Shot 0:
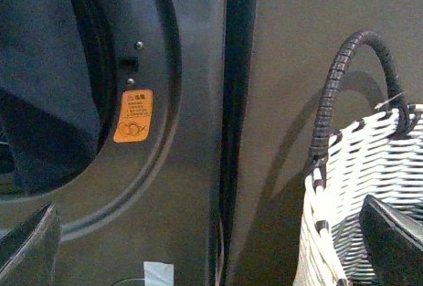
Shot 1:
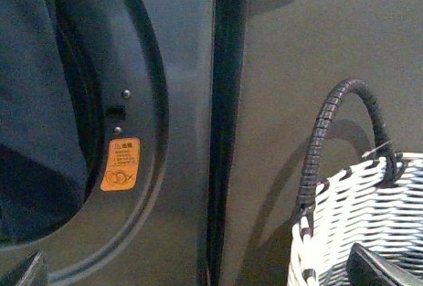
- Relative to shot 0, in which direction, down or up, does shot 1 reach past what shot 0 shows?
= up
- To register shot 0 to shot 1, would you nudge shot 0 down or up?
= down
